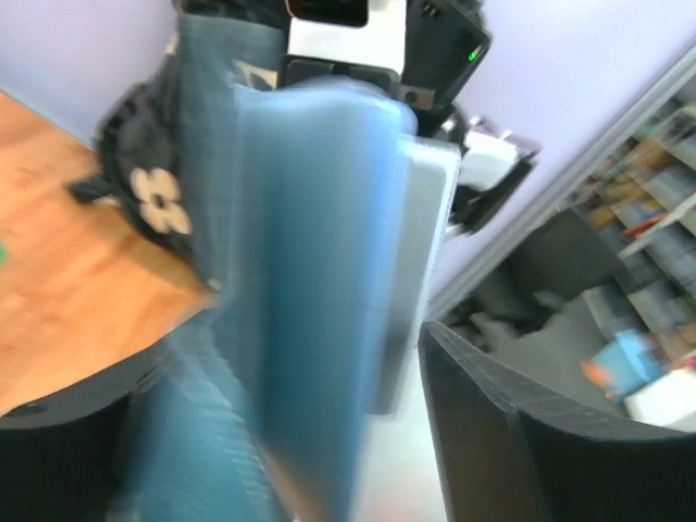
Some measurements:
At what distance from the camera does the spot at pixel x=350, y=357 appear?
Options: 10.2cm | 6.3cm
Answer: 10.2cm
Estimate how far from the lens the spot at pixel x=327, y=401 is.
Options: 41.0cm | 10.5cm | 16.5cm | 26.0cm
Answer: 10.5cm
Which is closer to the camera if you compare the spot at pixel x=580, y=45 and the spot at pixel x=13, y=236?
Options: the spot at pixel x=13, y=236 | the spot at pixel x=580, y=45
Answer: the spot at pixel x=13, y=236
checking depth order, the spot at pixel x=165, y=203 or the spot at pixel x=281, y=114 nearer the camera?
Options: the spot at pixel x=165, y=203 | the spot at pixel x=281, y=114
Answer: the spot at pixel x=281, y=114
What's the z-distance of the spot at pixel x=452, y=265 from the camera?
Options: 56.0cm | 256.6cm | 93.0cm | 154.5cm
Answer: 93.0cm
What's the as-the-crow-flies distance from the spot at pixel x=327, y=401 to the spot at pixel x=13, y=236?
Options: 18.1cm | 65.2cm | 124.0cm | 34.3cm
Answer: 65.2cm
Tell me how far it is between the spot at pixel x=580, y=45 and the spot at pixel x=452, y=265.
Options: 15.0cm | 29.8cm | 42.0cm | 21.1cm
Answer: 42.0cm
